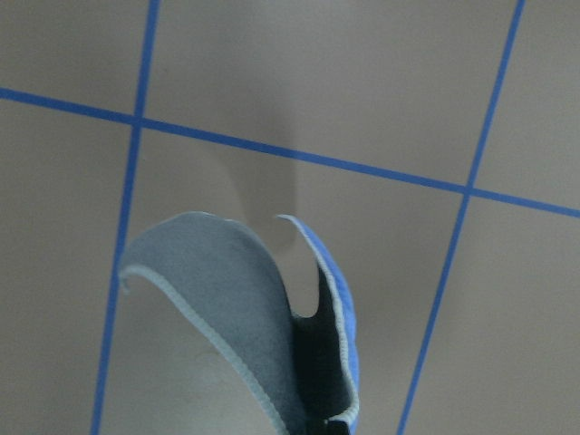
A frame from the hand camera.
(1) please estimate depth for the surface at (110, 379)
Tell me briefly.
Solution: The distance from the camera to the surface at (110, 379) is 50 centimetres.
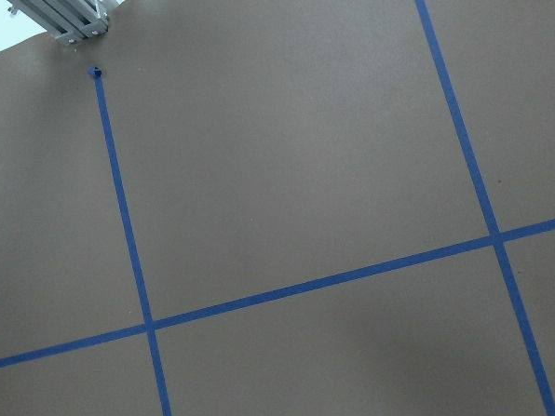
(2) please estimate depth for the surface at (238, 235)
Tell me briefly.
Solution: The distance from the camera to the surface at (238, 235) is 50 centimetres.
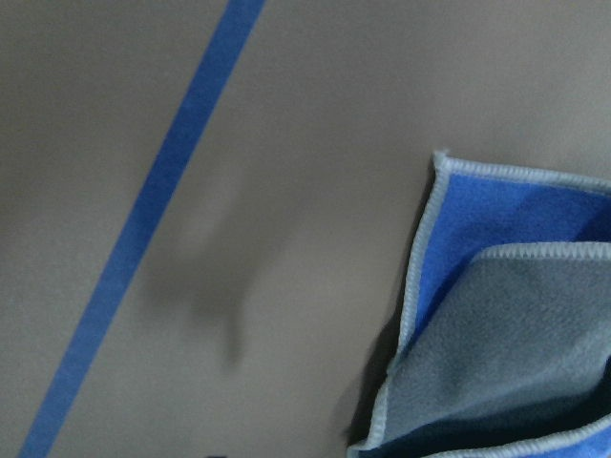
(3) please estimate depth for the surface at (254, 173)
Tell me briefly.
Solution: The distance from the camera to the surface at (254, 173) is 16 centimetres.
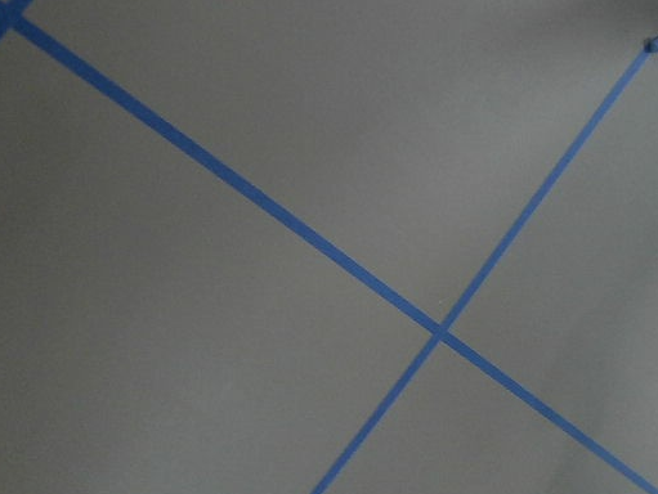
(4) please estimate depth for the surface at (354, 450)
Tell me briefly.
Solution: The distance from the camera to the surface at (354, 450) is 53 centimetres.
